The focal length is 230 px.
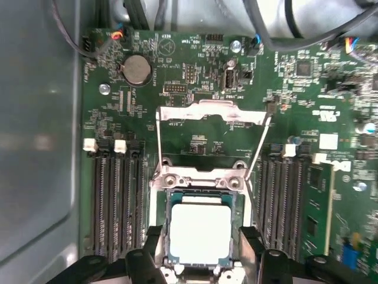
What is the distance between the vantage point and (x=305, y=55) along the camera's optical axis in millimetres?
175

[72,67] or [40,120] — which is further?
[72,67]

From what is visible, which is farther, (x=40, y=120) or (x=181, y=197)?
(x=181, y=197)

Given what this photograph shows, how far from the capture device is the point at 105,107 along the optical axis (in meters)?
0.175

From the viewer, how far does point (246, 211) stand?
0.584 ft

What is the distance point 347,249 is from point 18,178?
0.737 feet

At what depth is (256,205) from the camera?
0.586 feet

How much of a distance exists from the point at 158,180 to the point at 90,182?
0.168 ft

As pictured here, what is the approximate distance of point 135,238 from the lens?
0.584 ft

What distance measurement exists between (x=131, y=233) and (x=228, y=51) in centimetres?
15.7

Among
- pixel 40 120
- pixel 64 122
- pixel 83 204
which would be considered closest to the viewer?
pixel 40 120

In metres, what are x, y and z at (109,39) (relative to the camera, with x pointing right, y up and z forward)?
(-0.052, 0.069, 0.152)

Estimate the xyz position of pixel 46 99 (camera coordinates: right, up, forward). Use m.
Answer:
(-0.083, 0.027, 0.135)

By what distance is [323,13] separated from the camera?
0.611ft

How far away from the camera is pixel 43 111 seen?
0.133 meters

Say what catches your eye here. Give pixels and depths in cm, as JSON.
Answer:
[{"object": "motherboard socket", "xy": [201, 177], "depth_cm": 17.1}, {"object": "green memory stick", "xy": [316, 208], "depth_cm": 15.9}, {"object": "cpu", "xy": [200, 233], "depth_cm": 17.2}]

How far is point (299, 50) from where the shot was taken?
0.574ft

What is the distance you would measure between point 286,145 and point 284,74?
0.187 ft
